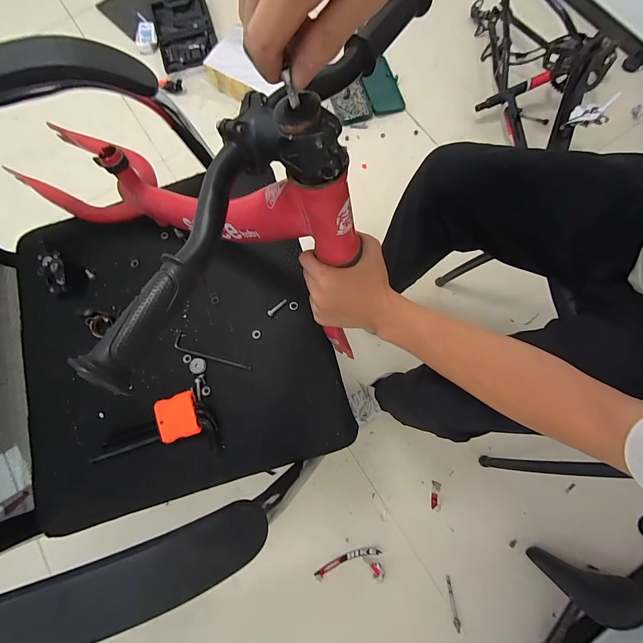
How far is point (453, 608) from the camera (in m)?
0.737
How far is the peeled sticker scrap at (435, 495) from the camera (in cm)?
80.5
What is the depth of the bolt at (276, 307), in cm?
44.4
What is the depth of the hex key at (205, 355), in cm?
43.8
